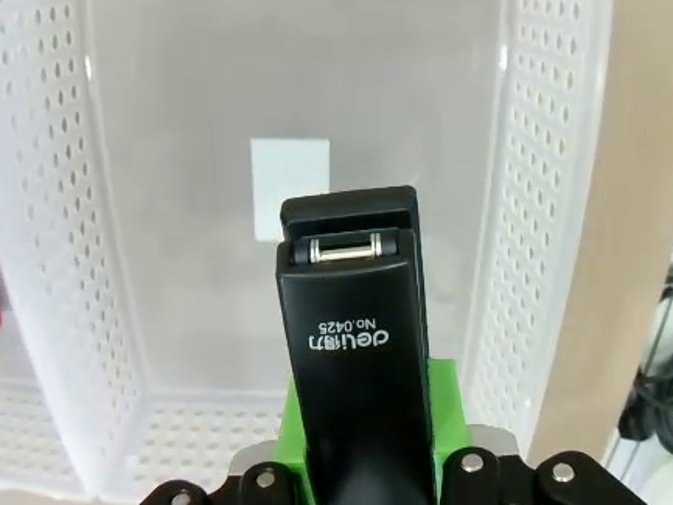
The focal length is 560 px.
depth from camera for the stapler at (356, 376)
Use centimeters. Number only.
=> 11.0
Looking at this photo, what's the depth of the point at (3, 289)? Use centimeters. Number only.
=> 28.4
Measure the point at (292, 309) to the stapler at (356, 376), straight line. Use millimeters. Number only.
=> 19
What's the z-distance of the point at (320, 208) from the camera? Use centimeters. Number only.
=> 11.8
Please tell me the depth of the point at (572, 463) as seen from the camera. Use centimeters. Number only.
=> 9.9
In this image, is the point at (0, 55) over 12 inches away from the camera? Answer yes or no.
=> No
